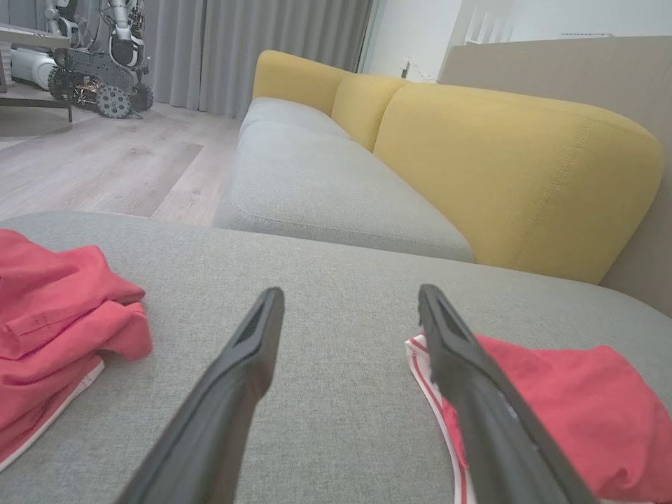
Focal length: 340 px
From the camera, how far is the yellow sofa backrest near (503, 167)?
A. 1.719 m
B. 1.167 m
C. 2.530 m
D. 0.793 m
D

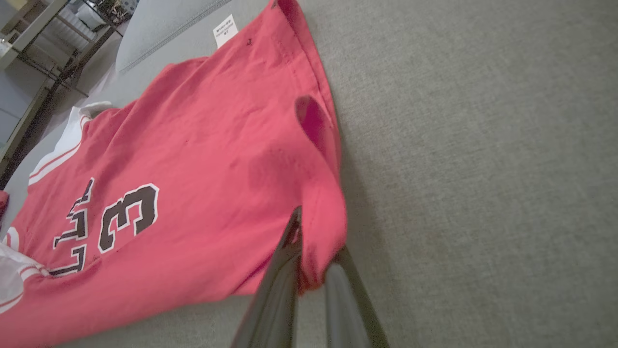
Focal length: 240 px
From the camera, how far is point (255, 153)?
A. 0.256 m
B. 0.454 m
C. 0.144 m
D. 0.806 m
C

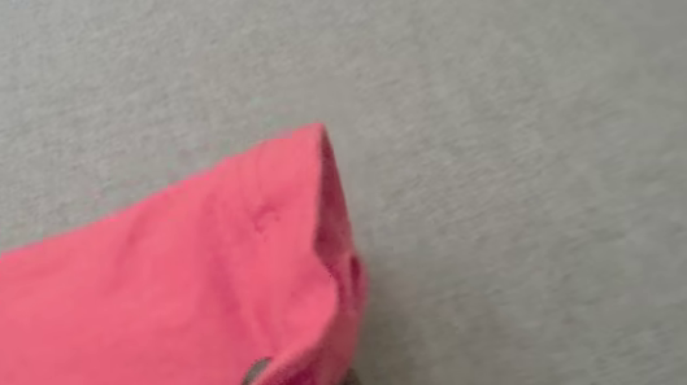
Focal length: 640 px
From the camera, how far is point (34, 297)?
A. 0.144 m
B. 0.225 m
A

